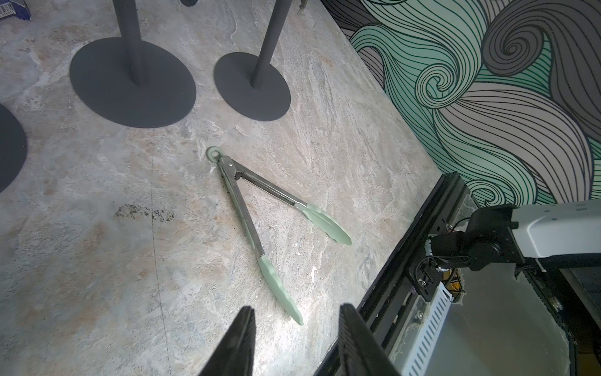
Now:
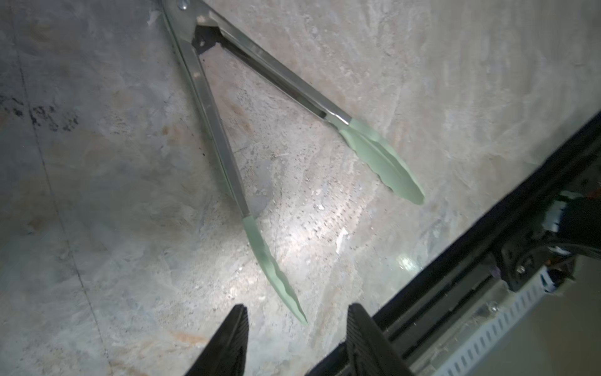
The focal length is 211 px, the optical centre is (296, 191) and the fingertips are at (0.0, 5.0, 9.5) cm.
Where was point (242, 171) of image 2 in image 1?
[257, 233]
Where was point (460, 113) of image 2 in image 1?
[360, 199]
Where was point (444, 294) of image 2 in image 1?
[386, 309]
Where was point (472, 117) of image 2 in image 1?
[367, 200]
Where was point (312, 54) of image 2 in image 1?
[283, 178]
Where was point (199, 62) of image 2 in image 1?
[235, 181]
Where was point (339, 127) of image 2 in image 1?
[301, 209]
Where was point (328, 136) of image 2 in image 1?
[296, 214]
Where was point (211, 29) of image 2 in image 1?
[238, 172]
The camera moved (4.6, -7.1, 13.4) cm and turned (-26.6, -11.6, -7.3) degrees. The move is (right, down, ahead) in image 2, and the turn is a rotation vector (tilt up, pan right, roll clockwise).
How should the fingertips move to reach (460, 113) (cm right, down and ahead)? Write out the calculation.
Match in image 1: (360, 199)
Lens distortion: small
Corrected for the turn = (360, 199) rotated by (26.6, 11.6, 7.3) degrees = (425, 104)
Parallax in x = 425 − 460 = -35 px
Pixels from centre = 425 − 296 = 129 px
Depth = (focal length × move right − pixels from centre × move ahead) ÷ parallax = (211 × 4.6 − 129 × 13.4) ÷ (-35) = (970.6 − 1728.6) ÷ (-35) = -758 ÷ (-35) = 21.7 cm
Right of the camera ≈ 16.9 cm
Down from the camera ≈ -7.5 cm
From the fingertips = (right, down, depth) − fingertips = (16.9, -7.5, 21.7) − (0.0, 5.0, 9.5) = (16.9, -12.5, 12.2) cm
Would the fingertips close on that exact spot? no
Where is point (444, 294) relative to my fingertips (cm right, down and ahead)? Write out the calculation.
Match in image 1: (386, 309)
Lens distortion: small
Corrected for the turn = (386, 309) rotated by (26.6, 11.6, 7.3) degrees = (414, 218)
Parallax in y = 218 − 294 = -76 px
Pixels from centre = 218 − 191 = 27 px
Depth = (focal length × move down − pixels from centre × move ahead) ÷ parallax = (211 × (-7.1) − 27 × 13.4) ÷ (-76) = (-1498.1 − 361.8) ÷ (-76) = -1859.9 ÷ (-76) = 24.5 cm
Right of the camera ≈ 17.2 cm
Down from the camera ≈ 11.2 cm
From the fingertips = (right, down, depth) − fingertips = (17.2, 11.2, 24.5) − (0.0, 5.0, 9.5) = (17.2, 6.2, 15.0) cm
Would the fingertips close on that exact spot? no
